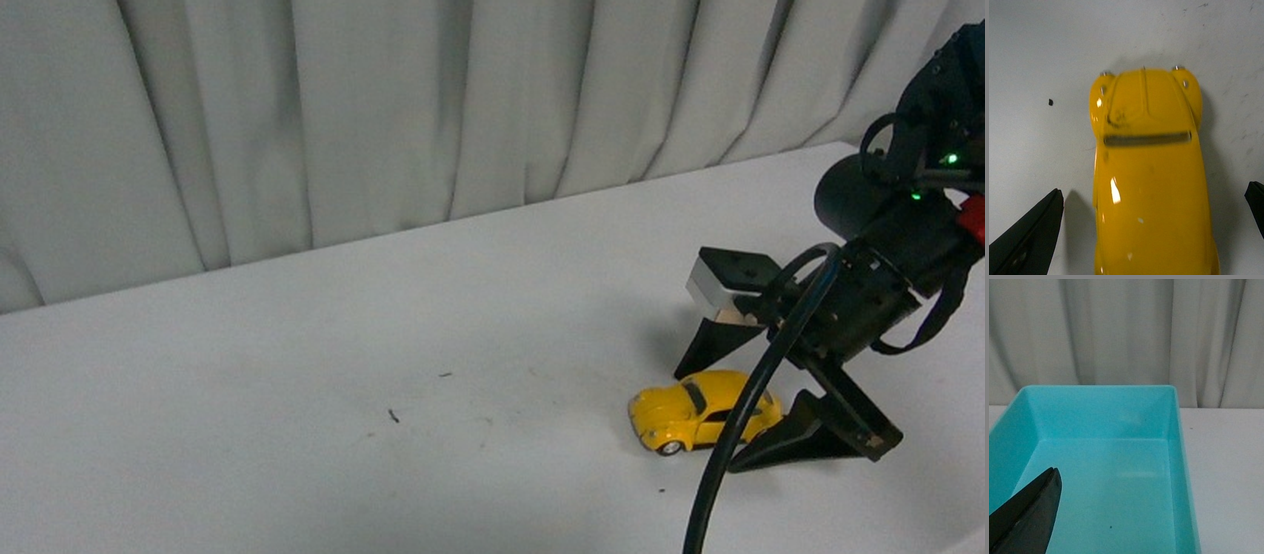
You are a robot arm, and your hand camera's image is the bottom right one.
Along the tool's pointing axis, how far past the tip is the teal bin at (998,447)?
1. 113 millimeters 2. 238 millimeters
2. 238 millimeters
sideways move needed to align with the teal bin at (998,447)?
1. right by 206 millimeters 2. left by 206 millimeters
2. left by 206 millimeters
